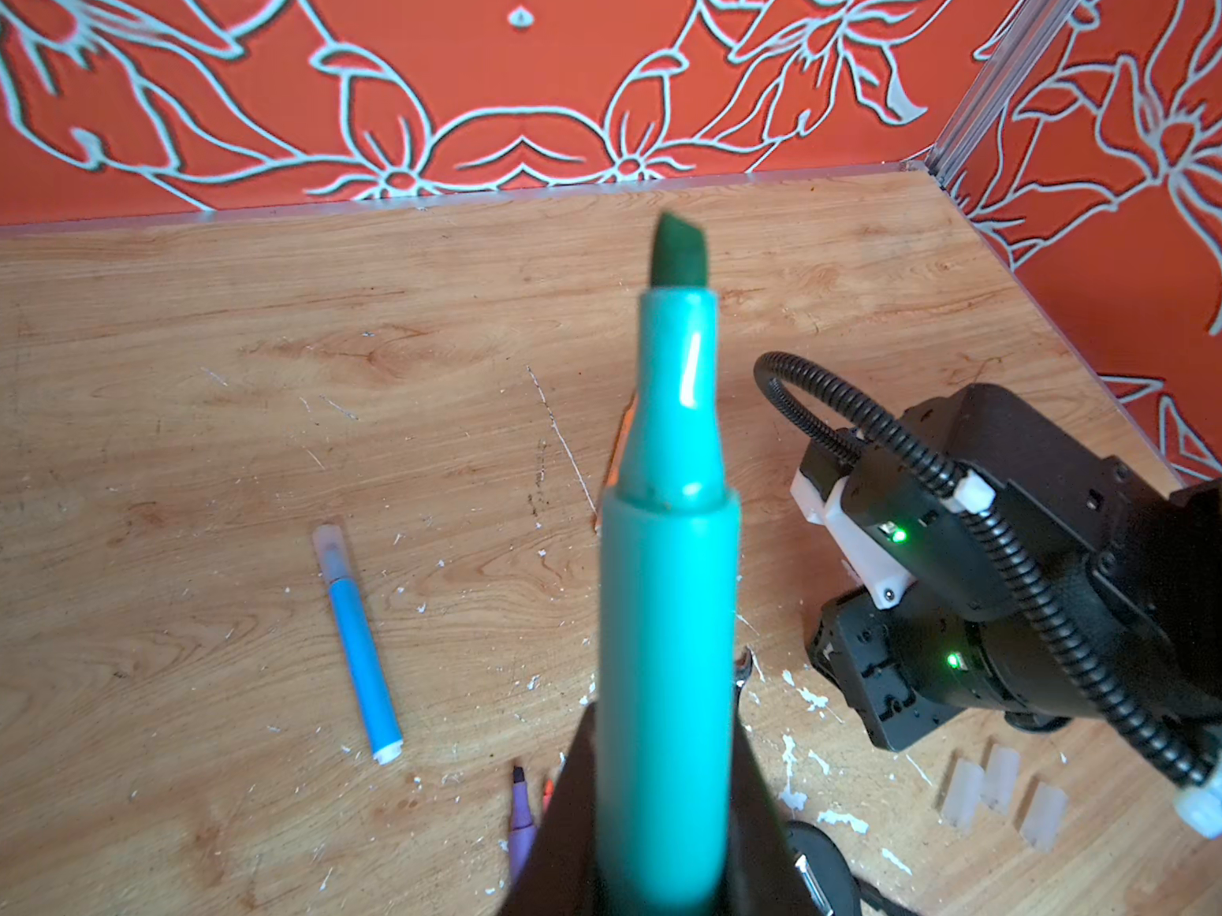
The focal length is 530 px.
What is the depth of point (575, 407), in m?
0.420
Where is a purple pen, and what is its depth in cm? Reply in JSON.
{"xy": [521, 820], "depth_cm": 28.2}
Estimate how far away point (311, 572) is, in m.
0.327
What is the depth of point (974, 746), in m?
0.351
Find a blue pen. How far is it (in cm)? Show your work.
Pixel: (385, 734)
Endpoints: (323, 526), (391, 760)
Apparent size = sqrt((391 - 323)**2 + (760 - 526)**2) = 244 px
Real size ~ 13.6 cm
Depth = focal length * real size / apparent size = 530 * 13.6 / 244 = 29.5 cm
